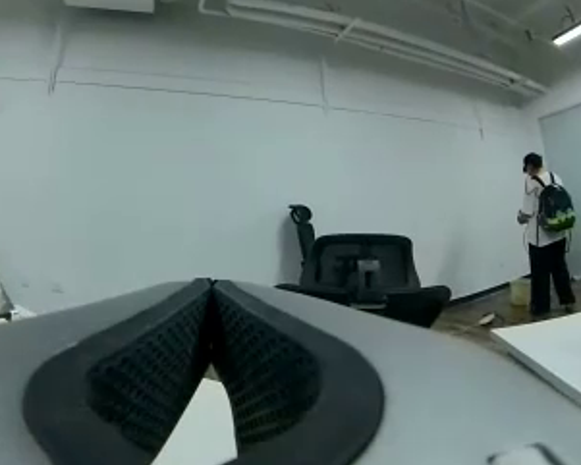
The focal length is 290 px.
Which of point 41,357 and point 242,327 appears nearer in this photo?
point 41,357

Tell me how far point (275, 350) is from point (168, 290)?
43mm

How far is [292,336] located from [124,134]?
2681mm

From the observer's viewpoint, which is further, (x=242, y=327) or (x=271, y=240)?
(x=271, y=240)

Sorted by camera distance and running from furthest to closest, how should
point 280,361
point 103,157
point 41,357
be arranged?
point 103,157
point 280,361
point 41,357

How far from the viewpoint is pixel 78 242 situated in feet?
6.905

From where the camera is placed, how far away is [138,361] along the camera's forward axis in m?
0.073

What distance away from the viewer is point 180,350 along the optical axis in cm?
9.6

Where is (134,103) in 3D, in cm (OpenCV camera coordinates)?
(-139.4, -112.4, 218.2)

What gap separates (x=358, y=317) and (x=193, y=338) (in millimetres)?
56

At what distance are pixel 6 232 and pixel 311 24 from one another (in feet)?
12.045

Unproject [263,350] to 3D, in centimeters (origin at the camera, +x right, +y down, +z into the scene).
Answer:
(-0.7, 3.6, 9.1)

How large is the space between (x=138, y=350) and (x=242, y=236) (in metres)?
2.550

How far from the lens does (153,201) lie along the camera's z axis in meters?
2.306

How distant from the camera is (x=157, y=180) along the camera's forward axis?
7.562ft

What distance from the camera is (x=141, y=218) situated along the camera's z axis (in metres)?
2.283

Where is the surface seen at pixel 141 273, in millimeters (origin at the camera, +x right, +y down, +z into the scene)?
(-1216, 398, 2314)

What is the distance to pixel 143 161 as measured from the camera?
88.69 inches

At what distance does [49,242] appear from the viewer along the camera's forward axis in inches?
79.27

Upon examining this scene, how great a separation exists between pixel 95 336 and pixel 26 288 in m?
2.946

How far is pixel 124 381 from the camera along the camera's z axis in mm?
69

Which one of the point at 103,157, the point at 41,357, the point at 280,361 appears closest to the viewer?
the point at 41,357

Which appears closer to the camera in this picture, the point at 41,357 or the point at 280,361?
the point at 41,357
